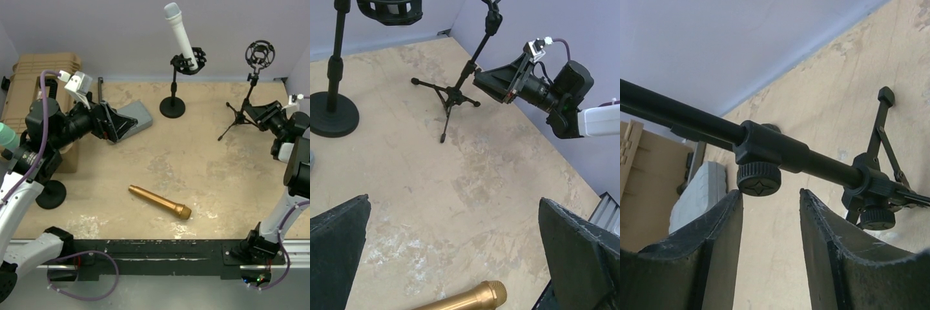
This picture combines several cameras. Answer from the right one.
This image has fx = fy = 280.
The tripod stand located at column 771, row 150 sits 3 centimeters from the gripper's fingertips.
